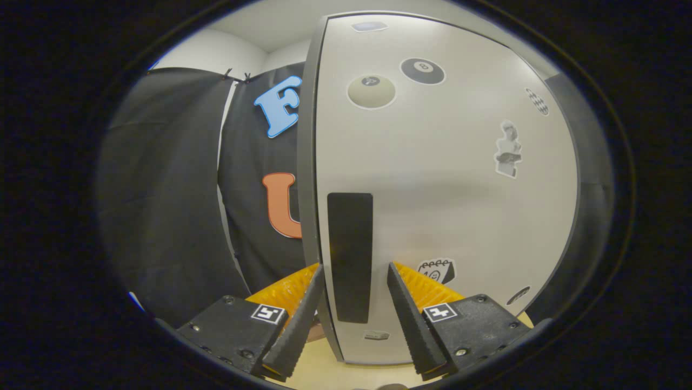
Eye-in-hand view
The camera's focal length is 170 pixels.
The z-distance from the camera to the surface at (225, 98) is 28.0 in.
A straight line from the surface at (281, 268) to the surface at (276, 229) would be 10.3 in long.
The depth at the surface at (244, 129) is 31.2 in.
